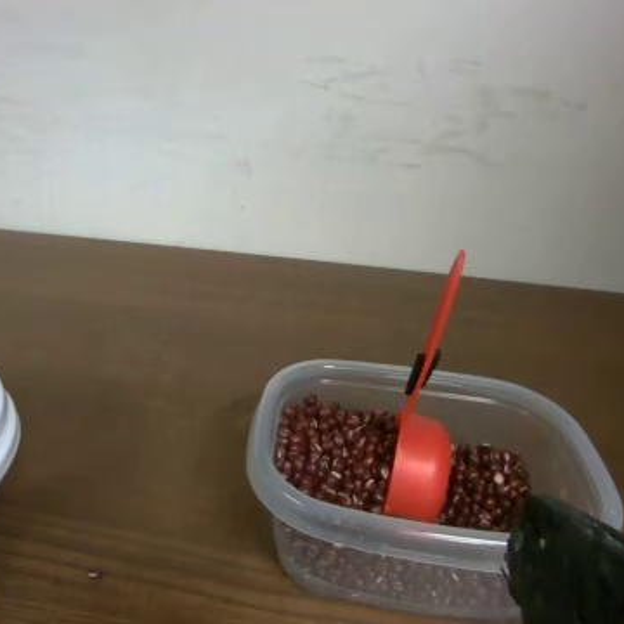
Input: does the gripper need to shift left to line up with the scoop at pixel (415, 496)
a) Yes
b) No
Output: b
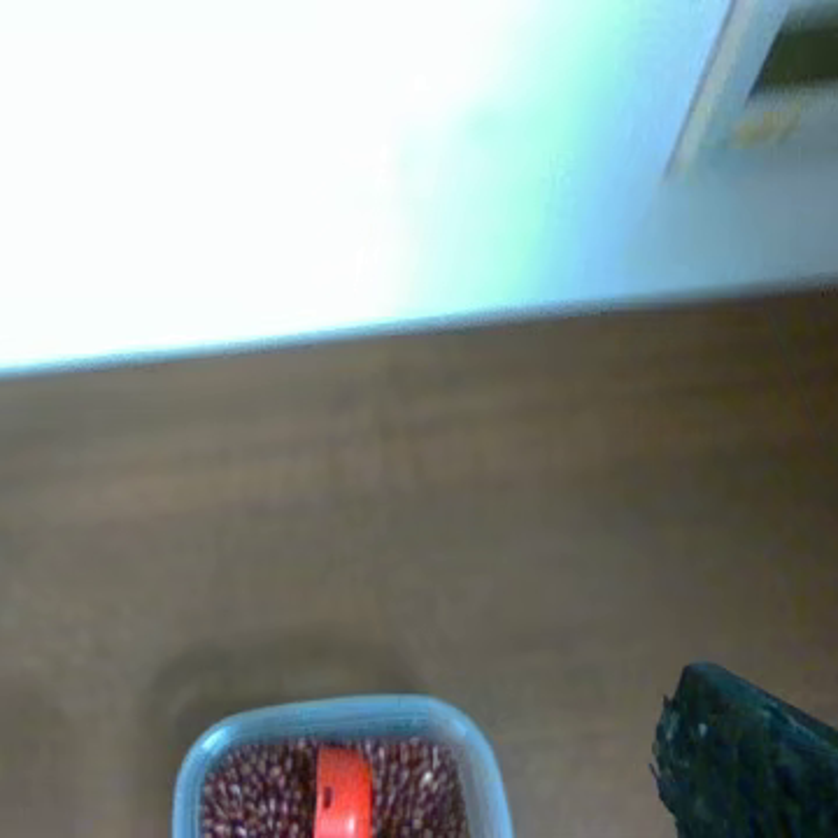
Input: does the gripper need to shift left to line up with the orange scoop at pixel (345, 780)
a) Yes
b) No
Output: b
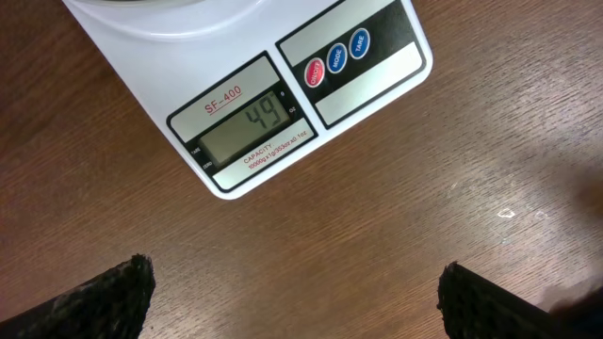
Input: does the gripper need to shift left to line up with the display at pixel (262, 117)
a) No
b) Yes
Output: b
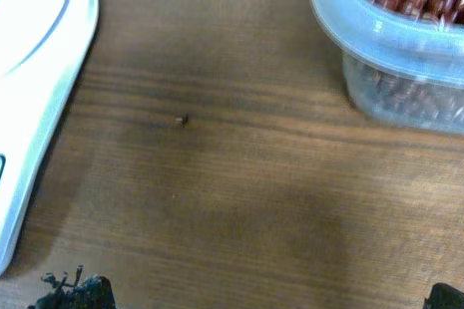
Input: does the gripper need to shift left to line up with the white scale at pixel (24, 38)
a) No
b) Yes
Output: b
